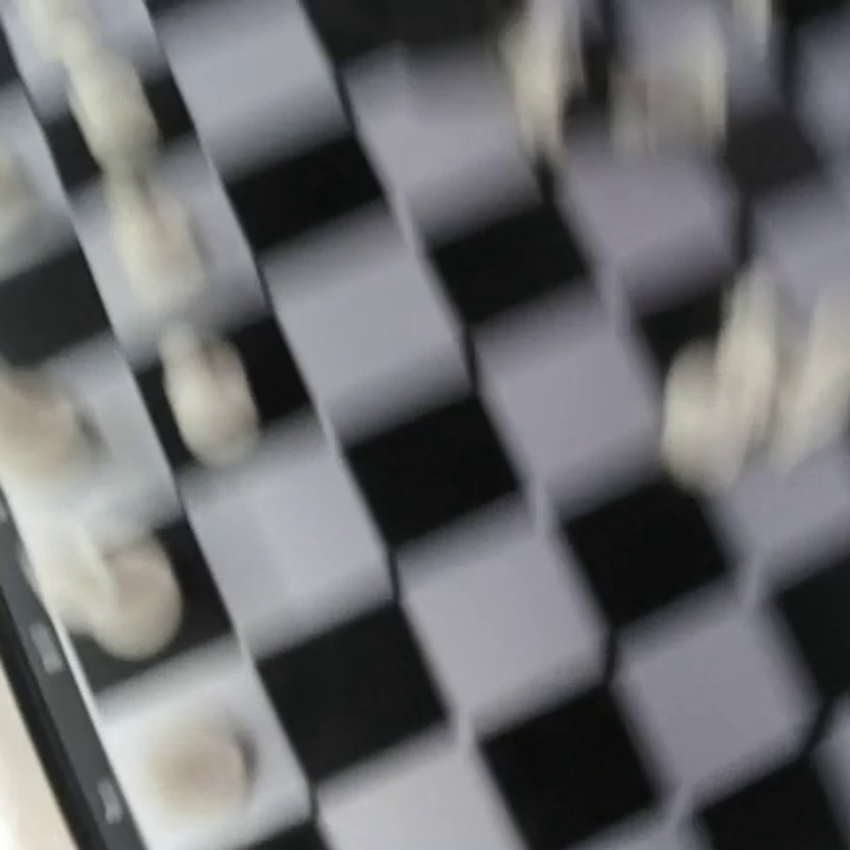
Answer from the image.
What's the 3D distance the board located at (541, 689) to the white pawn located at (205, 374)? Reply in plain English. My estimate is 3.6 inches.
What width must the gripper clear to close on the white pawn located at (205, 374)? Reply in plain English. Maybe 0.7 inches.
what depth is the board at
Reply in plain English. About 7.5 inches from the camera.
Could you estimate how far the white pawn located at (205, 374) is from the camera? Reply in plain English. The depth is 7.7 inches.
